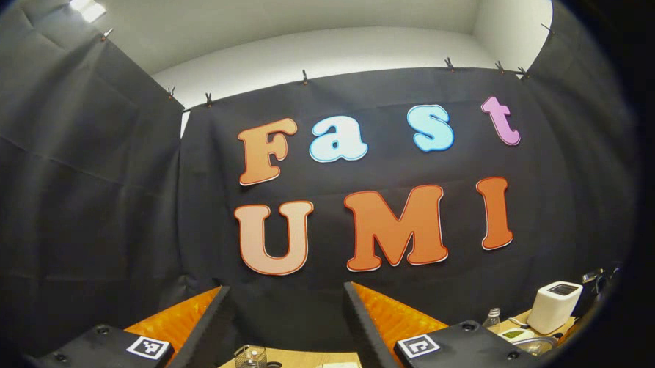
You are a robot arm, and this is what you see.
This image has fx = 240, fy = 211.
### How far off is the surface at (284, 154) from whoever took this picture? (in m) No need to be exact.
About 0.95 m.

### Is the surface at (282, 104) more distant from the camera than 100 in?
no

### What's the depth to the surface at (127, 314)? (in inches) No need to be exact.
Depth: 17 in.

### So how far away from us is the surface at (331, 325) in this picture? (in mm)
I'd estimate 726 mm.

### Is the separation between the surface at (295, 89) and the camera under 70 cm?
no

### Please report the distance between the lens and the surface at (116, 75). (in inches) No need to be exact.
That's 23 in.

